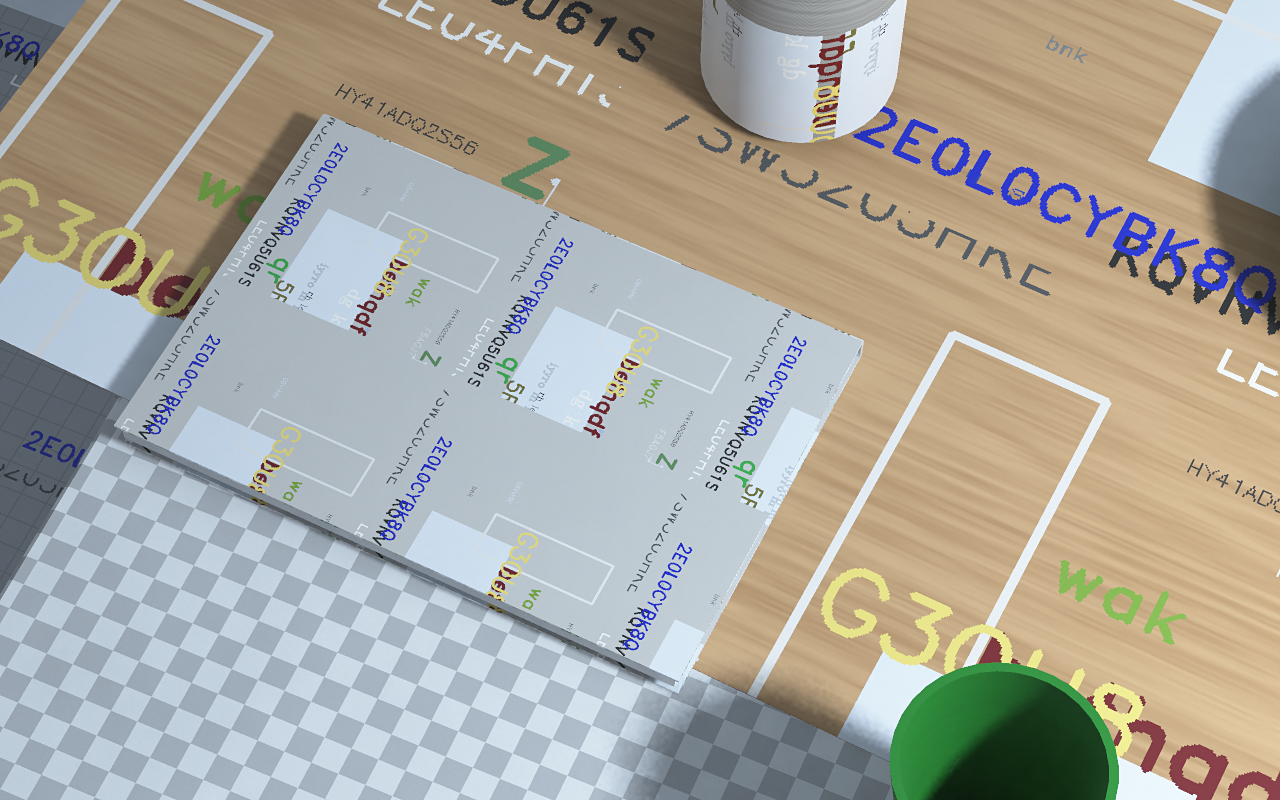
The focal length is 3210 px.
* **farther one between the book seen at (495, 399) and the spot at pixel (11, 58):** spot at pixel (11, 58)
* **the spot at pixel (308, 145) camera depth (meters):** 1.166
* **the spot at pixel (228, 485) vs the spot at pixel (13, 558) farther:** spot at pixel (13, 558)
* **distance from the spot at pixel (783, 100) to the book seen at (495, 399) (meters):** 0.153
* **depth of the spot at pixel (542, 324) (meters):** 1.128
